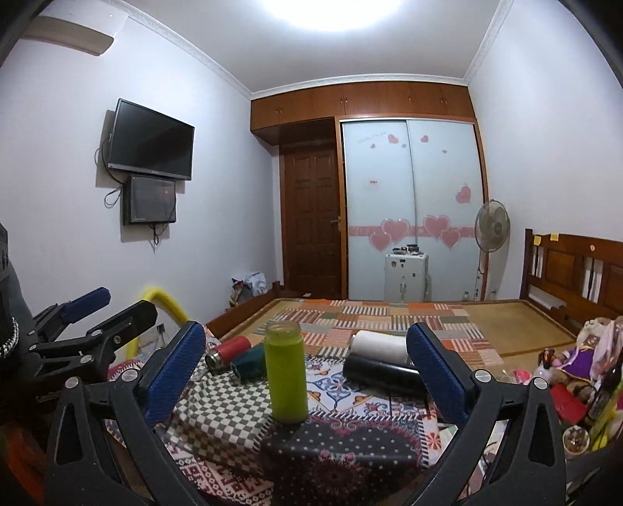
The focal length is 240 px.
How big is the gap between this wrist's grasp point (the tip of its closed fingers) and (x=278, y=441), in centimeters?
30.4

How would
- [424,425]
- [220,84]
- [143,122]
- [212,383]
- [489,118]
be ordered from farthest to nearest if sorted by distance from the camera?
[220,84]
[489,118]
[143,122]
[212,383]
[424,425]

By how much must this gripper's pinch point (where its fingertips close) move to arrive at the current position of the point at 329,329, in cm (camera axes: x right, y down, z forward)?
(12.6, 32.6, 106.5)

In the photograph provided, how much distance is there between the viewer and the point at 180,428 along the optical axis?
0.33 meters

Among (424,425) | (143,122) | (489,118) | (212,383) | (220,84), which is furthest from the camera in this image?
(220,84)

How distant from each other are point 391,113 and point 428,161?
0.63m

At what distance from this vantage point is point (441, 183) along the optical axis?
2.02 metres

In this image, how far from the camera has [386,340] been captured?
0.49m

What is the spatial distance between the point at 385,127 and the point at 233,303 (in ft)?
7.67

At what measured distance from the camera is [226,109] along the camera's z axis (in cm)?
201.9

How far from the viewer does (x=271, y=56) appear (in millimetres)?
1655

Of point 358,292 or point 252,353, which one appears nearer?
point 252,353

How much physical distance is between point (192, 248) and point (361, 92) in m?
2.28

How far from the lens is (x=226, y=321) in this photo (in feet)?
3.74

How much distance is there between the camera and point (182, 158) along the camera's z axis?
56.68 inches

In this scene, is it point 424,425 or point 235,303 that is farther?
point 235,303

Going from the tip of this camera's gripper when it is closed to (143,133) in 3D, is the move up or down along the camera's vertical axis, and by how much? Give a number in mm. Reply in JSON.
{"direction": "up", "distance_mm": 791}

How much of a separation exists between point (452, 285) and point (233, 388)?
2325 mm

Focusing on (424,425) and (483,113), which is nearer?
(424,425)

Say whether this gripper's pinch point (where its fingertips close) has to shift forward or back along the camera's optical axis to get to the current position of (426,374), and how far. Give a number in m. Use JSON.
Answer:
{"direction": "back", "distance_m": 0.038}

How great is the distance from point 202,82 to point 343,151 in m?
1.57

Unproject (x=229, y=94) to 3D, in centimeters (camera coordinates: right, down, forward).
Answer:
(-78.7, -171.4, 200.5)

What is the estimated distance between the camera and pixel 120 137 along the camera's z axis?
0.92 m

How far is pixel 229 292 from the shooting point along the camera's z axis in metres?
2.21

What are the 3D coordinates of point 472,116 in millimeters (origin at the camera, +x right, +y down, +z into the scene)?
(1795, -1517, 1762)

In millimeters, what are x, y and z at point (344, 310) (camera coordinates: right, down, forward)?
(246, 322, 1451)

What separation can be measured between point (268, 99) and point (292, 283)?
2.41m
